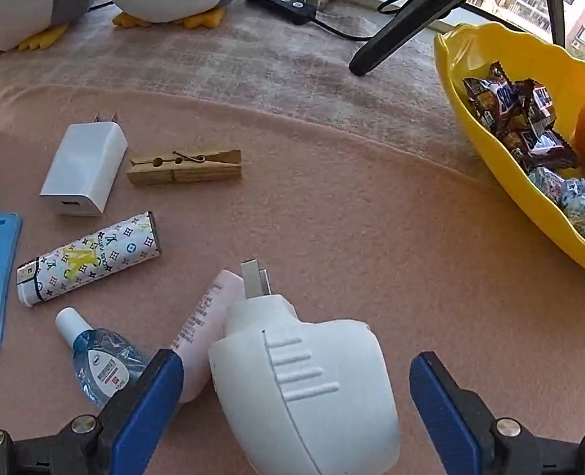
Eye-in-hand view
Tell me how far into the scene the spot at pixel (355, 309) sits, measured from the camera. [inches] 6.0 inches
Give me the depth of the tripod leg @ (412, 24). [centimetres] 18.6 centimetres
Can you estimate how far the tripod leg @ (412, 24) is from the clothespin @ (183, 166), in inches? 6.6 inches
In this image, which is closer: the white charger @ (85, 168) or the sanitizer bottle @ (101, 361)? the sanitizer bottle
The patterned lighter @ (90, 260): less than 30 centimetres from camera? yes
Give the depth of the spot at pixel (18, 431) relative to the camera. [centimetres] 11.1 centimetres
